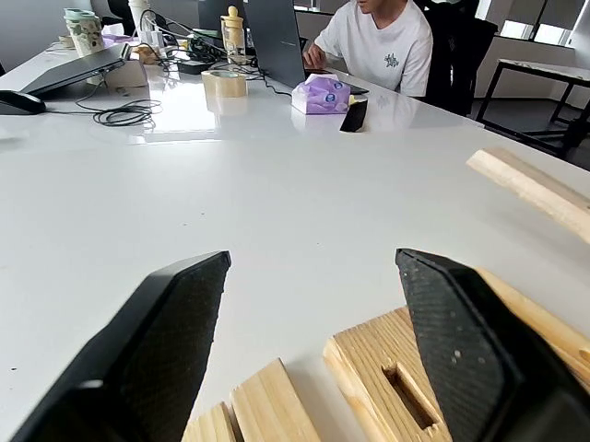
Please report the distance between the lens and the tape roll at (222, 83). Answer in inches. 28.7 inches
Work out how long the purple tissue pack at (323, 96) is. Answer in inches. 5.6 inches
